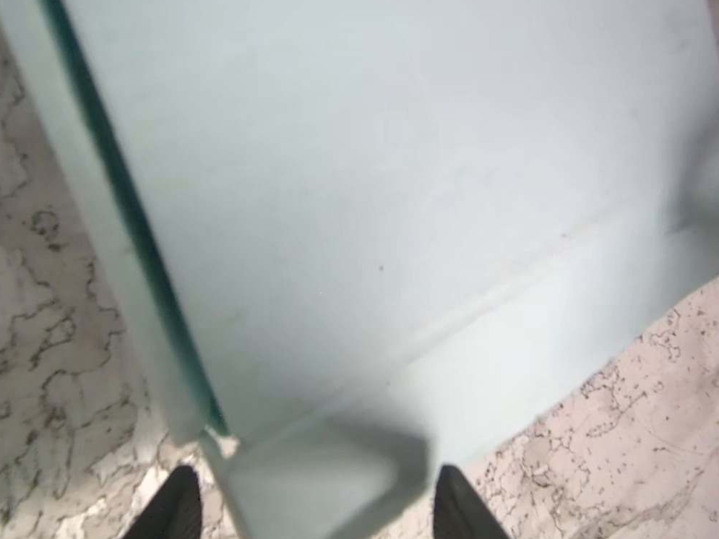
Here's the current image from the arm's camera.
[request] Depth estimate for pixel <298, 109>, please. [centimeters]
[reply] 7.5 centimeters
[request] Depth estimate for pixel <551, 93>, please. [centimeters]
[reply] 10.0 centimeters
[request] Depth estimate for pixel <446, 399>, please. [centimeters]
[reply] 9.7 centimeters
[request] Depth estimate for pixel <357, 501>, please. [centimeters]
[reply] 9.2 centimeters
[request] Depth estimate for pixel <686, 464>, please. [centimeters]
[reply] 25.1 centimeters
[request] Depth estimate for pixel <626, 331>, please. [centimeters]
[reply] 12.7 centimeters
